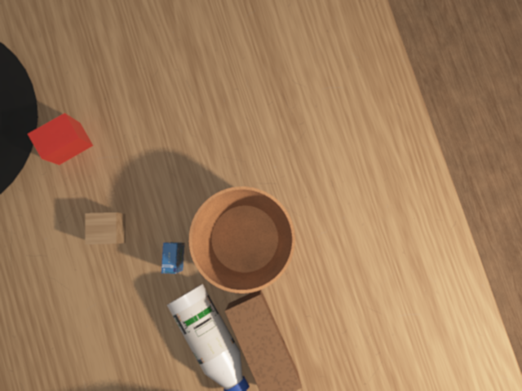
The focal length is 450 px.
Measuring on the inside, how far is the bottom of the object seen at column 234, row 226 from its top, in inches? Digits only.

3.4

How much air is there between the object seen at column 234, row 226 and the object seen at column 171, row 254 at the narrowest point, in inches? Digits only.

0.9

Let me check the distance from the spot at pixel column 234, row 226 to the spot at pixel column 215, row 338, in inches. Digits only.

5.7

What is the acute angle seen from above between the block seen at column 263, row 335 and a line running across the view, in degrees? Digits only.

66

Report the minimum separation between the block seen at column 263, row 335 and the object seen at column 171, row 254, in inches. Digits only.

2.9

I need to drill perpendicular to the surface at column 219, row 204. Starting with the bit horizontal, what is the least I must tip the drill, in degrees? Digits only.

9

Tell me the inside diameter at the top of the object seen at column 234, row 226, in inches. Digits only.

4.5

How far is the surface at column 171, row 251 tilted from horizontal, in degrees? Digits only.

1

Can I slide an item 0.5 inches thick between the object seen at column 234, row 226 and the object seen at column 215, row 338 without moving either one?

yes

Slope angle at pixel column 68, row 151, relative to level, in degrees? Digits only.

90

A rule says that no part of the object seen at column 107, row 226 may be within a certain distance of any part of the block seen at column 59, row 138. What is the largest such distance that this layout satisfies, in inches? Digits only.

3.3

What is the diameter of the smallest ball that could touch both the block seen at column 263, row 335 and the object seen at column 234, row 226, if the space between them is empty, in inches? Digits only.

0.4

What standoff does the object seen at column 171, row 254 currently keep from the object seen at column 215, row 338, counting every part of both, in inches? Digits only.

1.1

